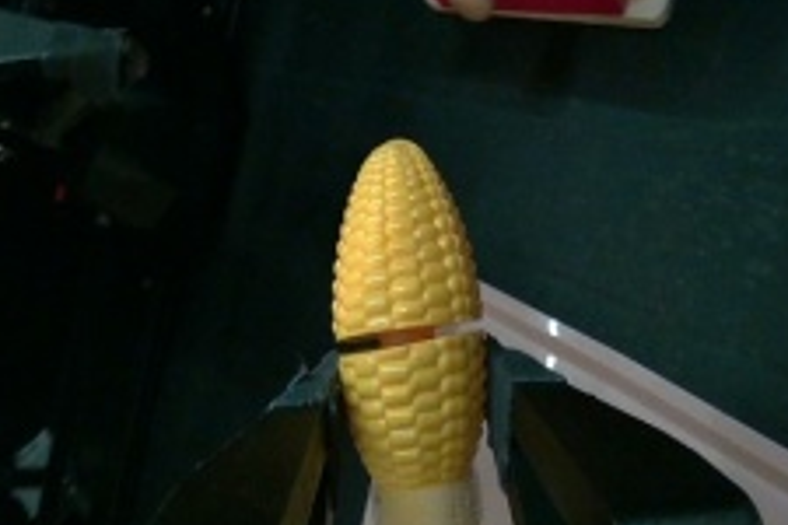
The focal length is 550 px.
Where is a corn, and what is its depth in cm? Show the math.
Position in the image: (404, 271)
Endpoints: (346, 352), (482, 343)
Size in pixels = sqrt((482 - 346)^2 + (352 - 343)^2) = 136 px
Real size: about 3.2 cm
Distance = focal length * real size / size in pixels = 550 * 3.2 / 136 = 12.9 cm
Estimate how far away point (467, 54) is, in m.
0.33
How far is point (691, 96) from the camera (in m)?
0.24
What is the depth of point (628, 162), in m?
0.26
